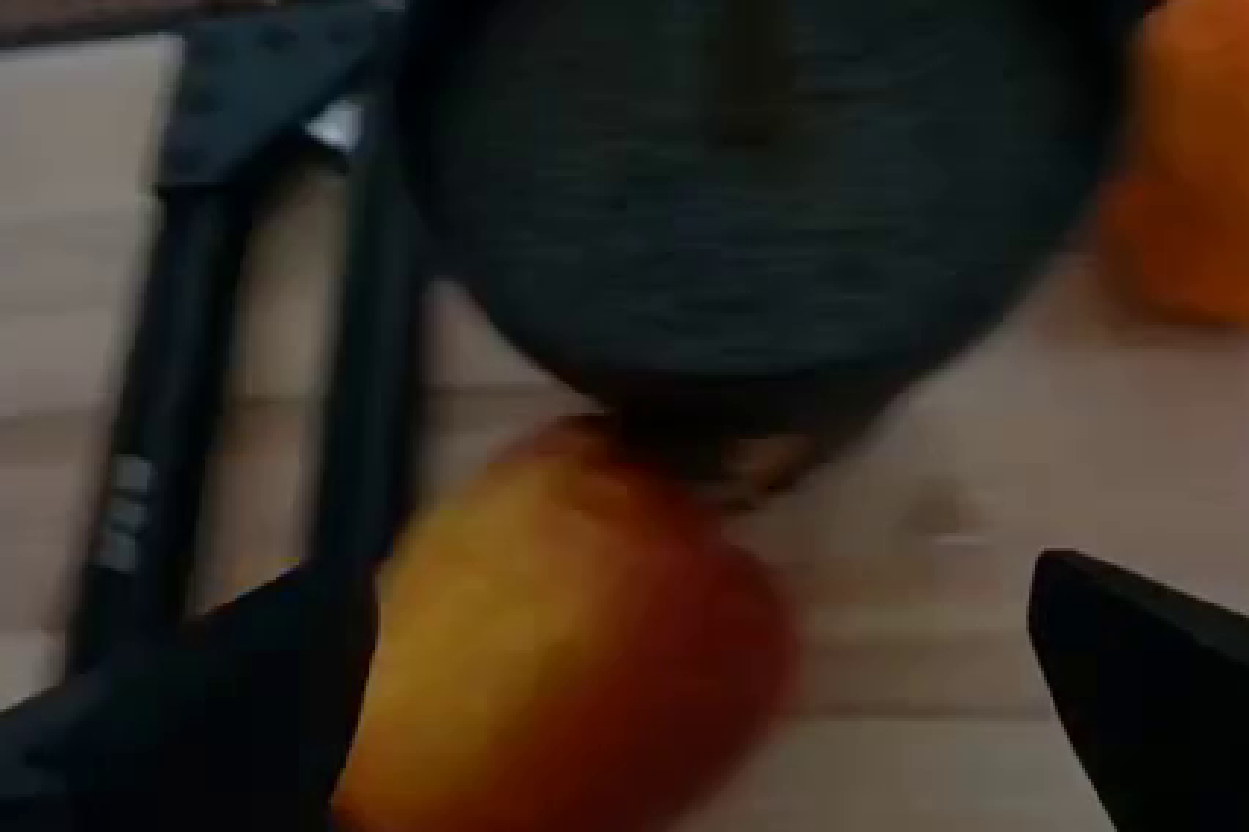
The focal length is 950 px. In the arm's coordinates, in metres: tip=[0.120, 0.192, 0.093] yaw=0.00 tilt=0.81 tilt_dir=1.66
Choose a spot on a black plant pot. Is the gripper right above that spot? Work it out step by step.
Black plant pot: pixel (746, 150)
Going straight down, the gripper lands at: (726, 704)
Offset right in the image ≈ 0.007 m
Offset up in the image ≈ 0.083 m
Image right, in the arm's axes = (cos(yaw), sin(yaw)) = (cos(0.00), sin(0.00)) = (1.000, 0.000)
Image up, in the arm's axes = (-sin(yaw), cos(yaw)) = (0.000, 1.000)
Move = offset right · image right + offset up · image up = 0.007 · (1.000, 0.000) + 0.083 · (0.000, 1.000) = (0.007, 0.083) m
New position = tip + move = (0.120, 0.192) + (0.007, 0.083) = (0.127, 0.275) m
Length of the move = √(0.007² + 0.083²) = 0.083 m
Lined up (within 0.02 m)? 0.083 ≥ 0.02, so no
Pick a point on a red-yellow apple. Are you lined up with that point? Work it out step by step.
Red-yellow apple: pixel (555, 669)
Going straight down, the gripper lands at: (726, 704)
Offset right in the image ≈ -0.027 m
Offset up in the image ≈ 0.003 m
Image right, in the arm's axes = (cos(yaw), sin(yaw)) = (cos(0.00), sin(0.00)) = (1.000, 0.000)
Image up, in the arm's axes = (-sin(yaw), cos(yaw)) = (0.000, 1.000)
Move = offset right · image right + offset up · image up = -0.027 · (1.000, 0.000) + 0.003 · (0.000, 1.000) = (-0.027, 0.003) m
New position = tip + move = (0.120, 0.192) + (-0.027, 0.003) = (0.093, 0.195) m
Length of the move = √((-0.027)² + 0.003²) = 0.027 m
Lined up (within 0.02 m)? 0.027 ≥ 0.02, so no
